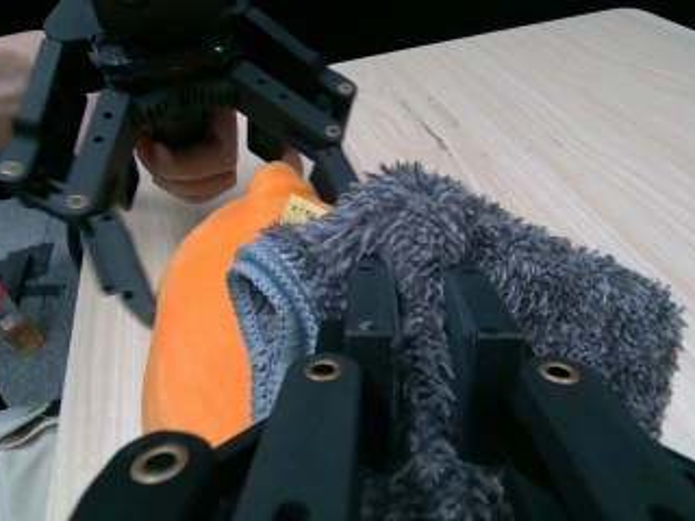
Could you estimate how far pixel (x=287, y=407) is from the camera? (Unit: inches) Format: JSON
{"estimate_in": 2.5}

how far away is pixel (x=474, y=320) from the camera in this shot
(Unit: inches) Format: JSON
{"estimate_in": 3.0}

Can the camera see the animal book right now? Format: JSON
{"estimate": false}

